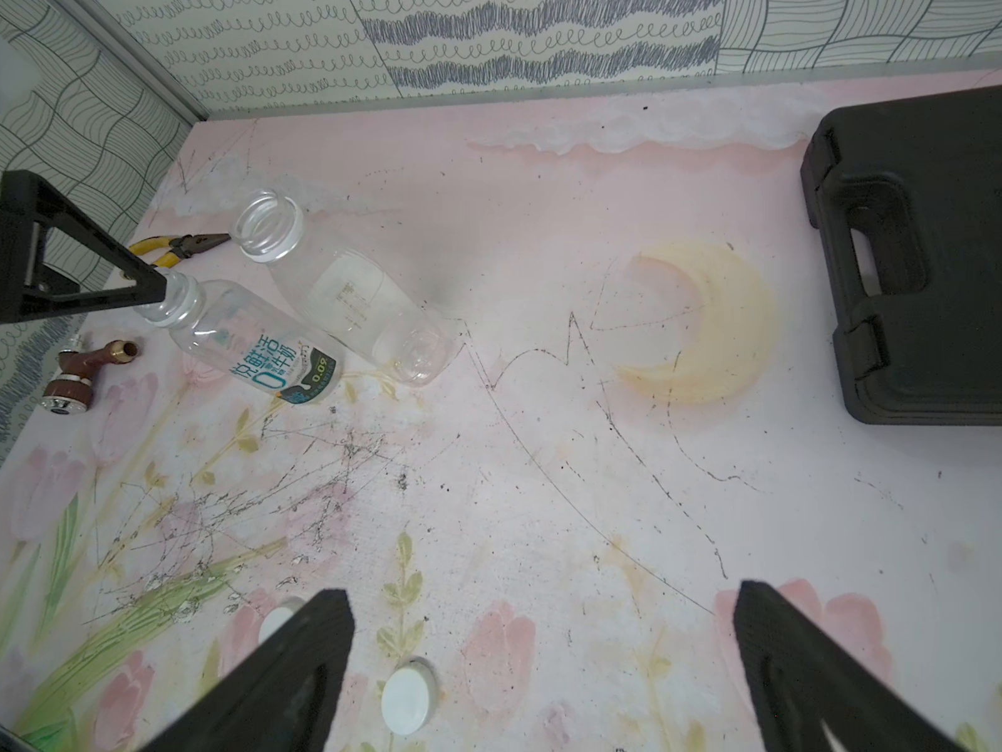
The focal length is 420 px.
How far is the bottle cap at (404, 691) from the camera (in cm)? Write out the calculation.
Physical size ≈ 4.0 cm
Endpoints: (389, 676), (430, 717)
Apparent size = √((430 − 389)² + (717 − 676)²) = 58 px
Depth = focal length × physical size ÷ apparent size = 420 × 4.0 ÷ 58 = 29.0 cm
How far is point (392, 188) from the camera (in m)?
0.52
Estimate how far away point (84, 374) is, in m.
0.50
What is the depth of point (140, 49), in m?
0.61
